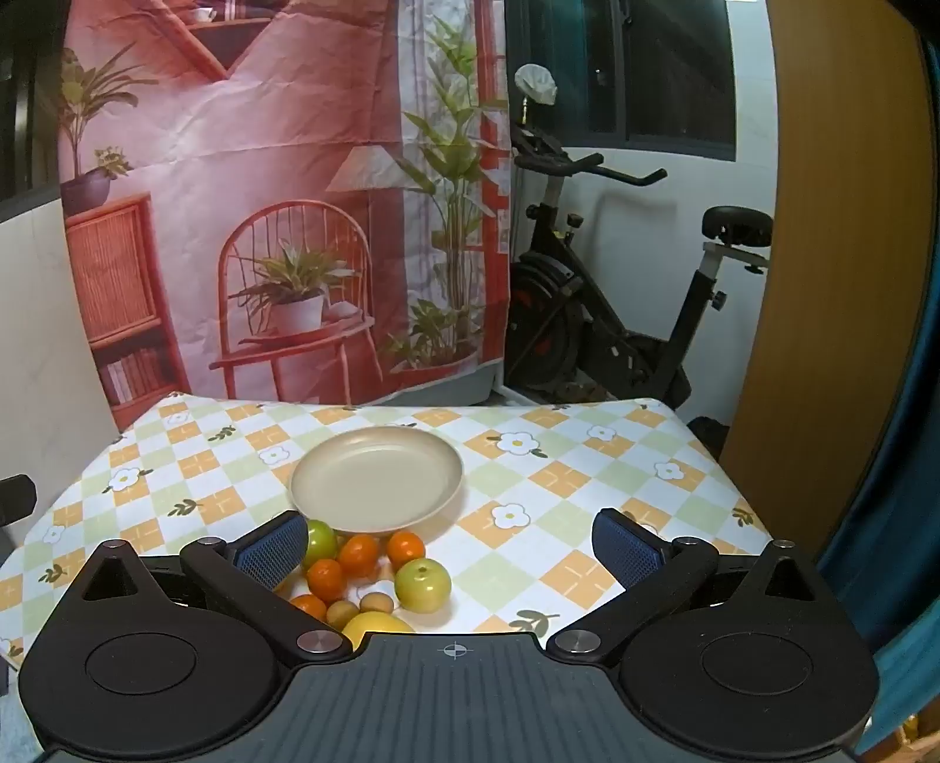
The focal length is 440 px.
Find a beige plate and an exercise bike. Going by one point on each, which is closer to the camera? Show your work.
Beige plate: at (376, 480), depth ≈ 50.5 cm
Exercise bike: at (569, 348), depth ≈ 144.0 cm
Comparison: 50.5 < 144.0
Closer to the camera: beige plate
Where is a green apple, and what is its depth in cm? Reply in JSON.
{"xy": [422, 581], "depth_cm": 33.6}
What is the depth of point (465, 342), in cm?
142.2
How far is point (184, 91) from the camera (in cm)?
62.6
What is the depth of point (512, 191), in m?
1.322
